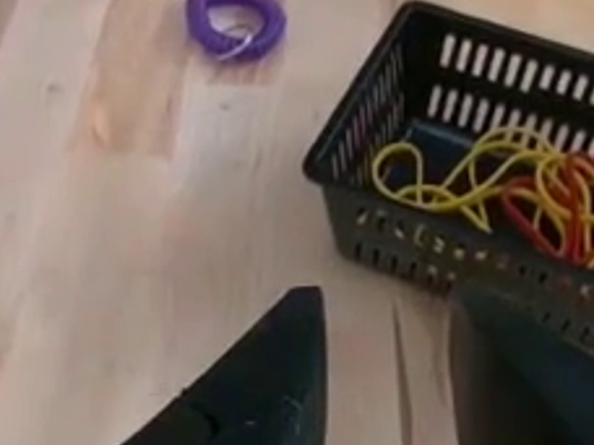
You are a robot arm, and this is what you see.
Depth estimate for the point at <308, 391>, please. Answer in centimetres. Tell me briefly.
Close to 7.8 centimetres.
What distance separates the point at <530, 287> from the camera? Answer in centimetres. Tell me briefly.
27.8 centimetres or so.
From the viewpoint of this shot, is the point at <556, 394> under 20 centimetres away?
Yes
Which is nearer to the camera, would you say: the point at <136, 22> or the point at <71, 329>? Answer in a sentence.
It's the point at <71, 329>.
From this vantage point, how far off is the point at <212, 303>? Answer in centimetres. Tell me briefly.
Approximately 30.5 centimetres.
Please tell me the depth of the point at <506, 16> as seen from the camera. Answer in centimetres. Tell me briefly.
Approximately 42.7 centimetres.
